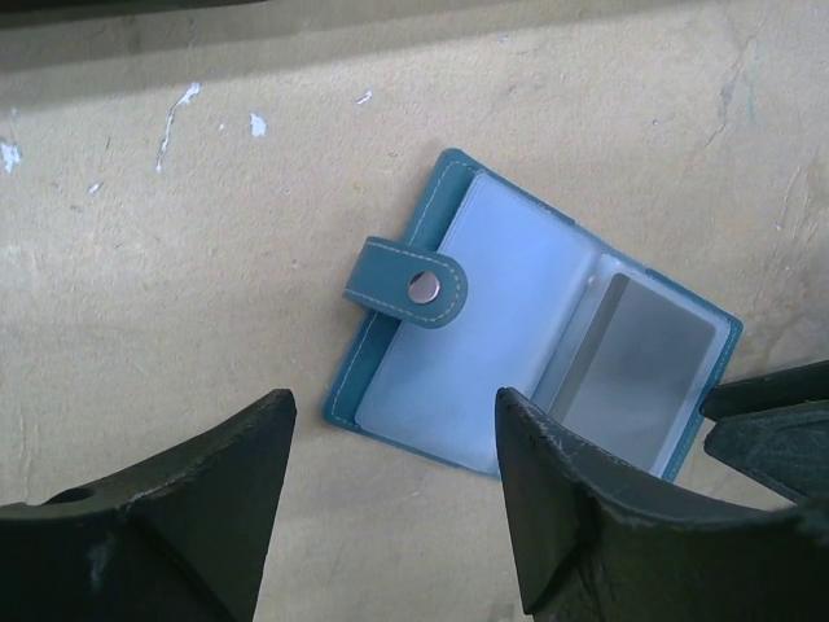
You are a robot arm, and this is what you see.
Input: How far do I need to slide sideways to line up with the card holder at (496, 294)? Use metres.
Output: Right 0.036 m
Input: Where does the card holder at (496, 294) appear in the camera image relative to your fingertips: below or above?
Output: Above
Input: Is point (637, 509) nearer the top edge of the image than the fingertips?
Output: No
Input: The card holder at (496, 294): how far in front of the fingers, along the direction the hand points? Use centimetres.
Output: 4.6 cm
